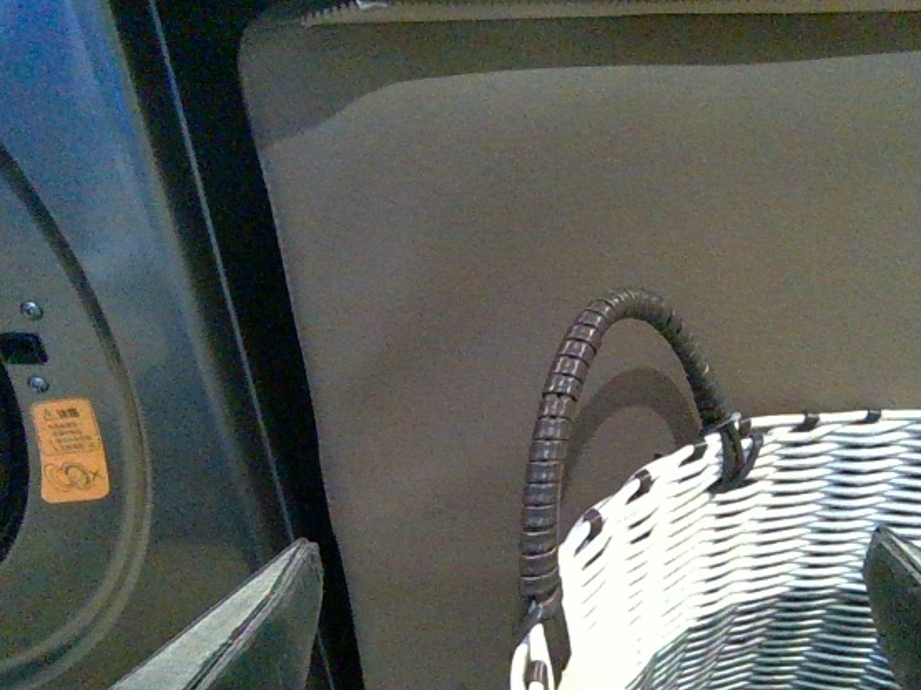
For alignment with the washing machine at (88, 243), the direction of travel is left.
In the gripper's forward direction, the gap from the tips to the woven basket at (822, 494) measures 0.187 m.
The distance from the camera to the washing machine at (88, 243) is 0.266 m.
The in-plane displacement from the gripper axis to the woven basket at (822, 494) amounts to 0.141 m to the right and 0.135 m down.
